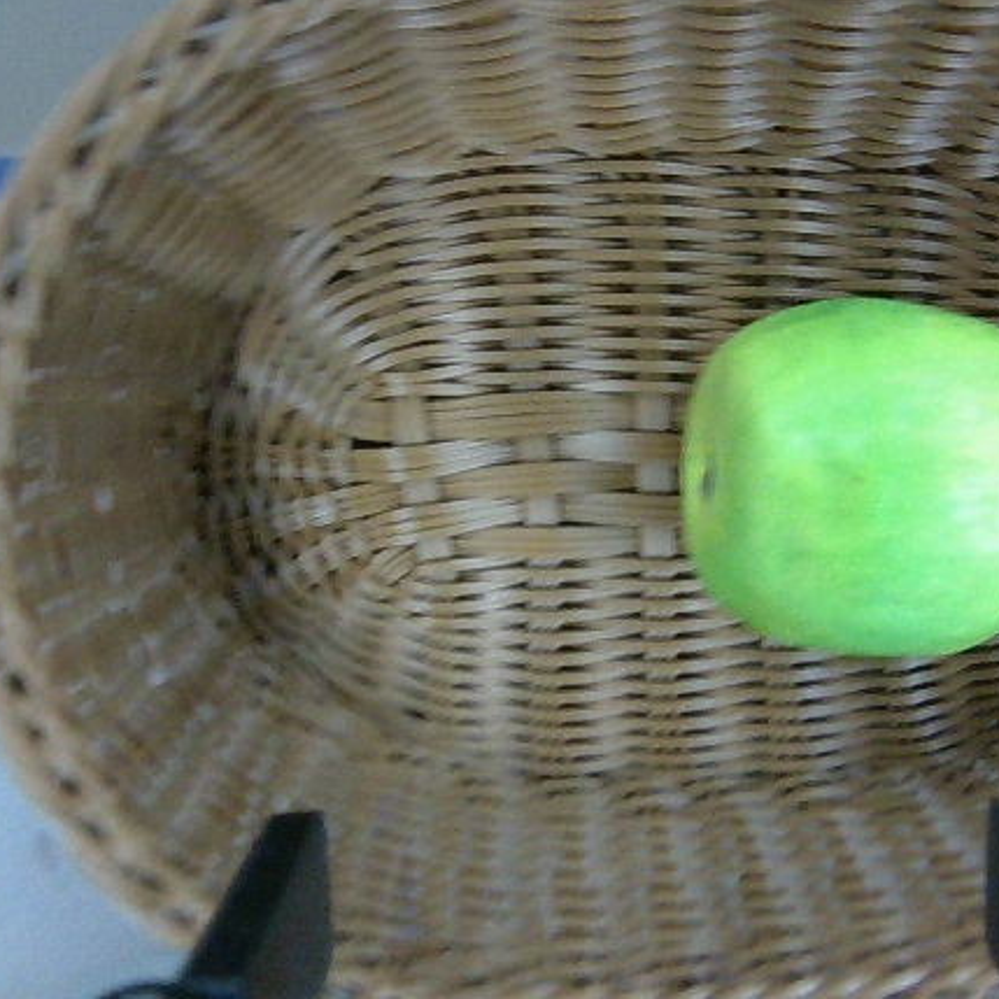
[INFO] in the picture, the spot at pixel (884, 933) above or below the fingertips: Below
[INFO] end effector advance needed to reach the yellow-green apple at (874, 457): 0.06 metres
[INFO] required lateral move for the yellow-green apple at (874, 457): Right
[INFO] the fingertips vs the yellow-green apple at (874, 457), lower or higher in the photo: Lower
